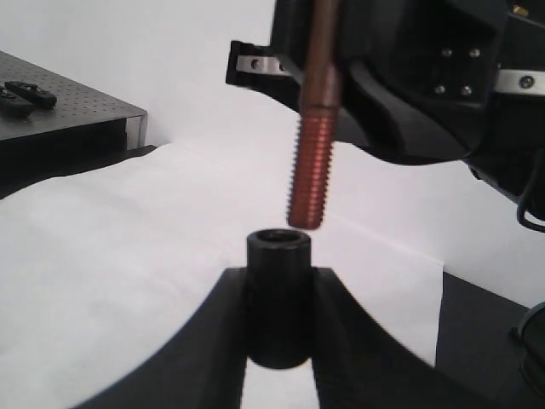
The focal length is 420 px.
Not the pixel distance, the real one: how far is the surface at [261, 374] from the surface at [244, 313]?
approximately 343 mm
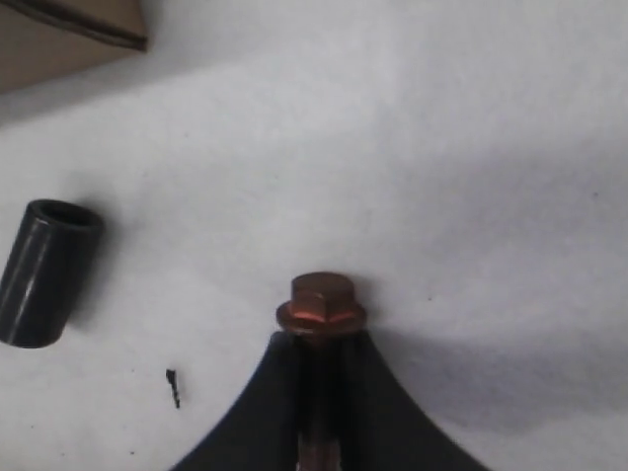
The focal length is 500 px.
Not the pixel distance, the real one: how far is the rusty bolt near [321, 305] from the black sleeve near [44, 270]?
approximately 65 mm
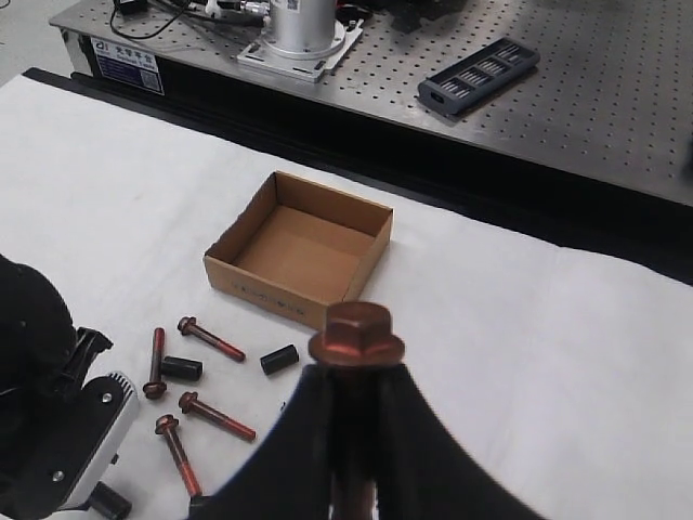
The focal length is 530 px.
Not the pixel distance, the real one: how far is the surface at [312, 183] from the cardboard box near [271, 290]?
approximately 148 mm
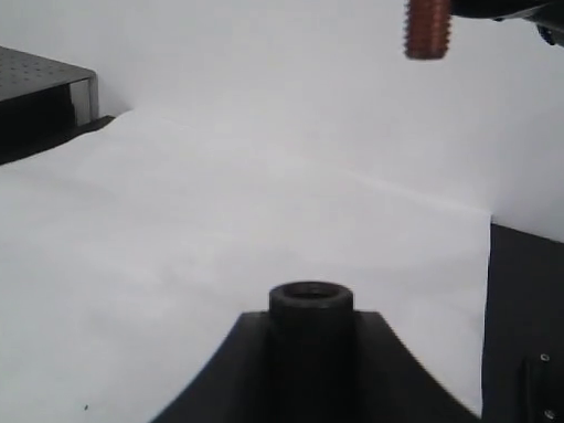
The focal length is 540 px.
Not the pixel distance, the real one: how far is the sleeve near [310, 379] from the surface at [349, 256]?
approximately 495 mm
